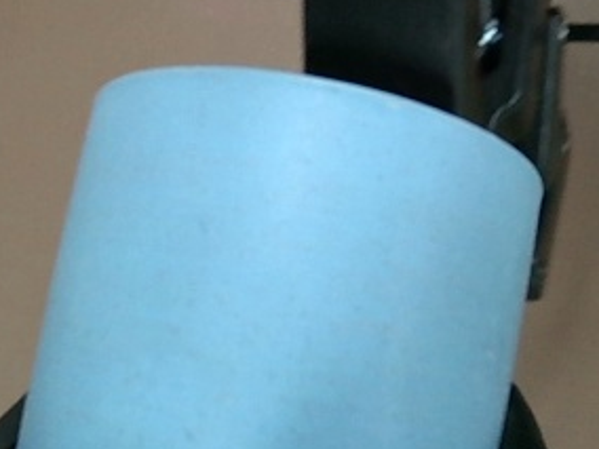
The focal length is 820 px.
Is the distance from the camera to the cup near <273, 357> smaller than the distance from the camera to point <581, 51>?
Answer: yes
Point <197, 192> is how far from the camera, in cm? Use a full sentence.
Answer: The camera is separated from point <197, 192> by 10.0 centimeters.
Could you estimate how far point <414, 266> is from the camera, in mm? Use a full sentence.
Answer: The distance from the camera to point <414, 266> is 101 millimeters.
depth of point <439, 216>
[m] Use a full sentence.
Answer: The camera is separated from point <439, 216> by 0.103 meters.
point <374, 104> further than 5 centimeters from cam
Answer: yes
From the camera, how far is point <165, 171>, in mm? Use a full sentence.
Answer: The range from the camera to point <165, 171> is 102 millimeters.
